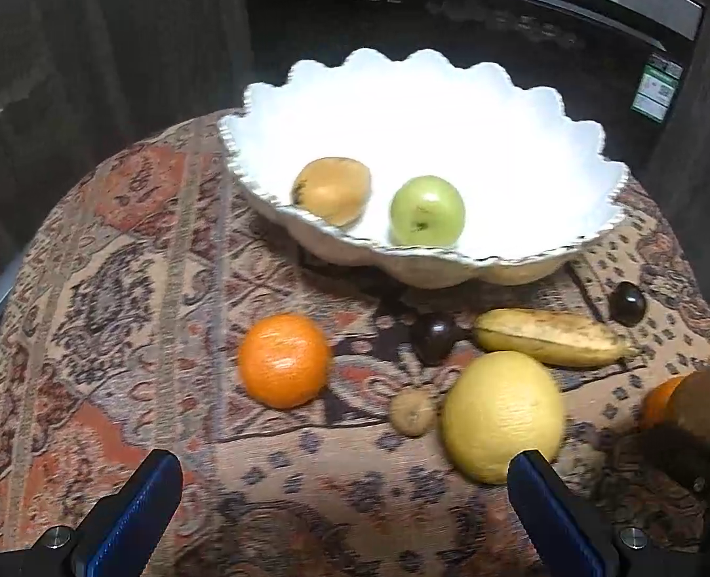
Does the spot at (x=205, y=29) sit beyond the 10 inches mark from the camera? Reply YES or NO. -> YES
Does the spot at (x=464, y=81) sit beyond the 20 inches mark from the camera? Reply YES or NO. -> NO
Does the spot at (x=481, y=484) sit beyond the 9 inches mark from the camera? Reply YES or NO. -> NO
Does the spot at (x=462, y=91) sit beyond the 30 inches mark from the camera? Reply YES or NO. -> NO
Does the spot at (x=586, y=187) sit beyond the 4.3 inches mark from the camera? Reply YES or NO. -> YES
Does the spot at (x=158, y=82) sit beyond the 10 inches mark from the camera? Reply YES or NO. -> YES
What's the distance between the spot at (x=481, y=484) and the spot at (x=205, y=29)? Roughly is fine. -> 26 inches
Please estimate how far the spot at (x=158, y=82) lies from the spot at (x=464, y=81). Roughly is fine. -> 16 inches
